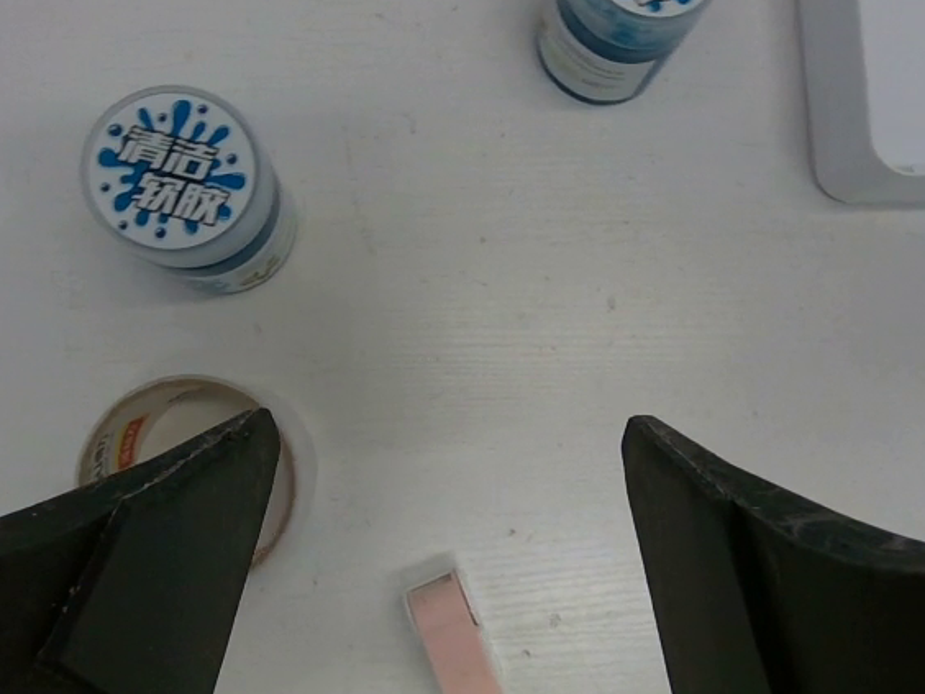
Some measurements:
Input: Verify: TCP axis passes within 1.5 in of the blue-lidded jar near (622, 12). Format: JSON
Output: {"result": false}
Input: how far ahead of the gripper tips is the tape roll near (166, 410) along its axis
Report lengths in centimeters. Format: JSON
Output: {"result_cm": 7.9}
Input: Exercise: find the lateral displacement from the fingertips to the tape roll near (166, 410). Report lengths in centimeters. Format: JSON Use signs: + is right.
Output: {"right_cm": -13.0}
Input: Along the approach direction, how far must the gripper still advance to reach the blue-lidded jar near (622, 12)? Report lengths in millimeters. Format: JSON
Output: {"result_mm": 183}
